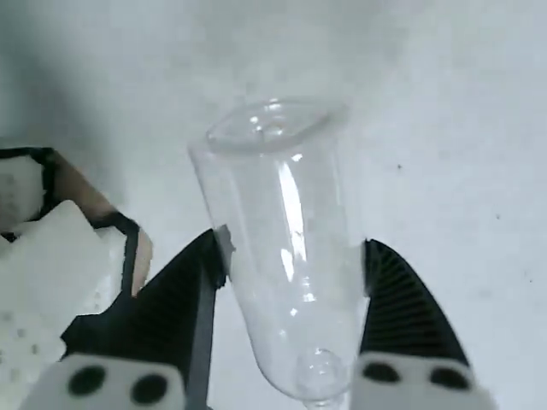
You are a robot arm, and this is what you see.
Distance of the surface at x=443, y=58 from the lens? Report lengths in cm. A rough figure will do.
16 cm
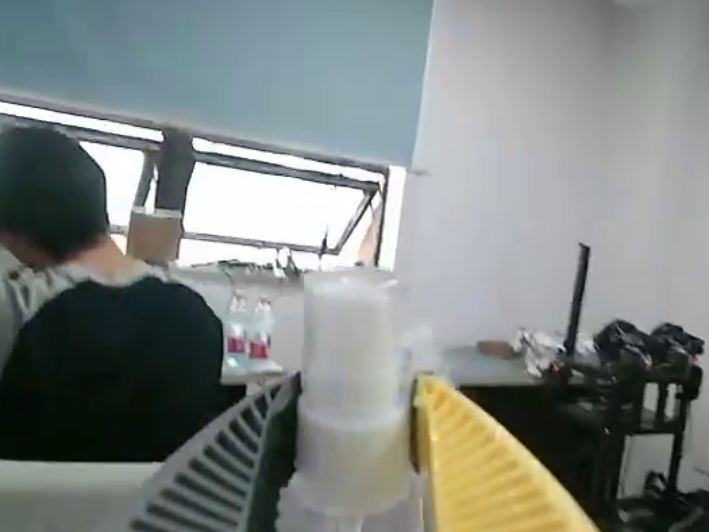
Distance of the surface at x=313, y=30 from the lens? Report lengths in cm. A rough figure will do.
206 cm
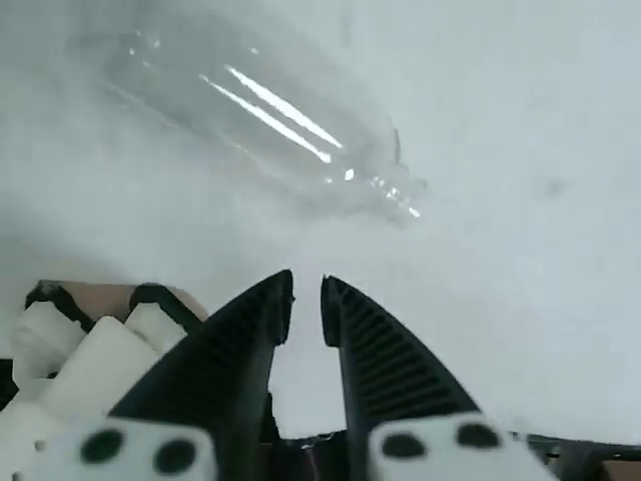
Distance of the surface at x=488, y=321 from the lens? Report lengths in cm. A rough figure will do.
20 cm
